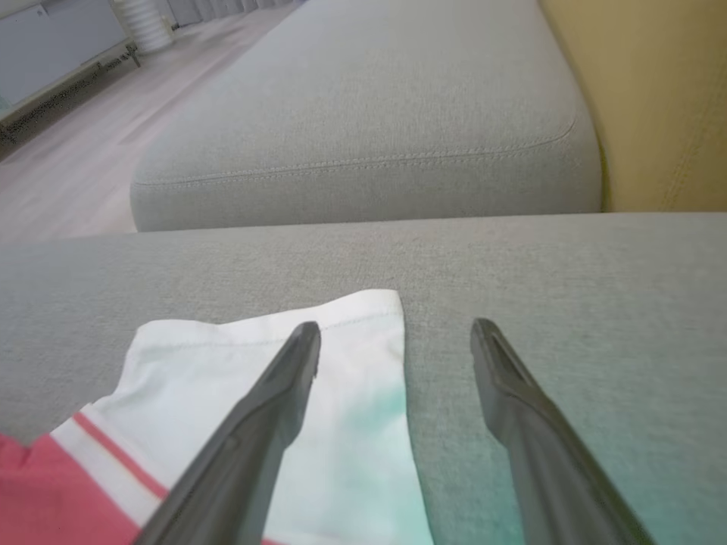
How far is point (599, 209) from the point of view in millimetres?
369

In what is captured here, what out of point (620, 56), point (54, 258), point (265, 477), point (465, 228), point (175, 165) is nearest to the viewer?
point (265, 477)

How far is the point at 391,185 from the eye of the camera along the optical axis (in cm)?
37.4

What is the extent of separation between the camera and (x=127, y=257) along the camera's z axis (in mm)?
275

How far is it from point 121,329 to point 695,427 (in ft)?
0.853

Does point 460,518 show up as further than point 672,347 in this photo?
No

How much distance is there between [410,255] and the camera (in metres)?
0.208

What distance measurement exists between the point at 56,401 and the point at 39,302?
0.364ft

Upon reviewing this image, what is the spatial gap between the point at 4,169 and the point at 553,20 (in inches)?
88.94

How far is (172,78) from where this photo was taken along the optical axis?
2197mm

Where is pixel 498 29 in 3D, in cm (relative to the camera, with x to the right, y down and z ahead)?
(18.2, -32.6, 50.9)

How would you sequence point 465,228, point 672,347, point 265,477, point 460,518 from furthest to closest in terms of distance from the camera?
1. point 465,228
2. point 672,347
3. point 460,518
4. point 265,477

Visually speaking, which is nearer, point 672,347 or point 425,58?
point 672,347

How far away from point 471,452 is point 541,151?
31.3cm

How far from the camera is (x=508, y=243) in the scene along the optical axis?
0.203 m

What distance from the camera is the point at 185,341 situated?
186 mm

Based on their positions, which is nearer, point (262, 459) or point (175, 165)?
point (262, 459)

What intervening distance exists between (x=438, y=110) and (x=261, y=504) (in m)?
0.383

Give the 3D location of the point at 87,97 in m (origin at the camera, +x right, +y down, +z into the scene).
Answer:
(-1.638, -1.040, 2.347)

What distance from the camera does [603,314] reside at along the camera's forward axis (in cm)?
14.7

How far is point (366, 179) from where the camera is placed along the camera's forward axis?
1.247ft

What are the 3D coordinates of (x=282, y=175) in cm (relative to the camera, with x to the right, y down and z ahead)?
(-8.4, -10.1, 40.4)

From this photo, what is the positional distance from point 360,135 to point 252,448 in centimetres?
36.2
